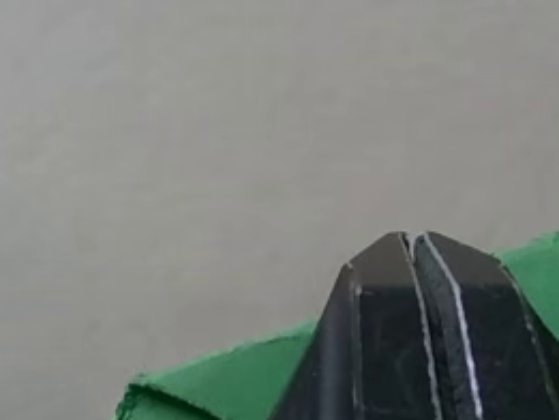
<question>Report the depth value at the point at (249, 168).</question>
<answer>11.4 centimetres.</answer>
<question>Which is the far one, the point at (103, 123) or the point at (371, 326)?</question>
<answer>The point at (103, 123).</answer>
<question>which of the point at (309, 281) and the point at (176, 26) does the camera see from farther away</question>
<answer>The point at (176, 26).</answer>
<question>Camera distance of the point at (41, 118)?</question>
<answer>11.9 centimetres.</answer>
<question>What distance separates the point at (41, 118) from the point at (103, 123)?</question>
<answer>0.9 centimetres.</answer>
<question>depth of the point at (99, 24)</question>
<answer>12.7 centimetres.</answer>
<question>How much distance lies between the point at (99, 24) and the point at (176, 26), point to point?</question>
<answer>1.1 centimetres.</answer>
